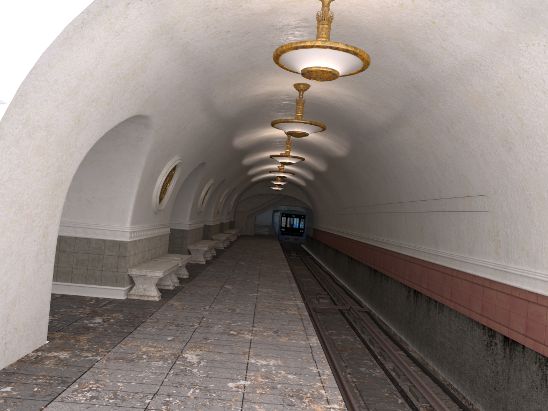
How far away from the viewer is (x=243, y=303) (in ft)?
28.0

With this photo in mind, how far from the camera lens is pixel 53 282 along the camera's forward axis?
7.97 m

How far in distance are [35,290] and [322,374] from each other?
10.2ft

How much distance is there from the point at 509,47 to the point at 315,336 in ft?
13.9

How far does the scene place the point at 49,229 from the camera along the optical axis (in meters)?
5.05

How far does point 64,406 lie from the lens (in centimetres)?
370

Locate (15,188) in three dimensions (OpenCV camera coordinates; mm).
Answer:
(-2301, -155, 4220)

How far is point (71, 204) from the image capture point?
800 cm

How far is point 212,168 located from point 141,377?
10164mm

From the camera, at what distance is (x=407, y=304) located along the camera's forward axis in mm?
10928

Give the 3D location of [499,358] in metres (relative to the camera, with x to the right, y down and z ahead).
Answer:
(3.14, 2.13, 6.60)

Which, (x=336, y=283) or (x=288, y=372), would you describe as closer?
(x=288, y=372)

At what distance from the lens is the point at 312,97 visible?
938 centimetres

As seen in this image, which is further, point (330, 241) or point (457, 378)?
point (330, 241)

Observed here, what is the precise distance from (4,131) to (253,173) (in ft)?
67.7

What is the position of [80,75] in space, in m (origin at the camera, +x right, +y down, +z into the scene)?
(-1.79, -1.20, 4.39)

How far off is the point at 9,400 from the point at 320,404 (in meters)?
2.53

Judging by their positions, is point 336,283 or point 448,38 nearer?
point 448,38

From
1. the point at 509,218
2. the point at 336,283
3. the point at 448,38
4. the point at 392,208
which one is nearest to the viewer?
the point at 448,38

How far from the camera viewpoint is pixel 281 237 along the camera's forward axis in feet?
122

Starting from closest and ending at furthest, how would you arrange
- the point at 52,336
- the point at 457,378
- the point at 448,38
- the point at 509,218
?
the point at 448,38 < the point at 52,336 < the point at 509,218 < the point at 457,378

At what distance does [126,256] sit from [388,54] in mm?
5209

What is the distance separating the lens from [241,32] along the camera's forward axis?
583 cm
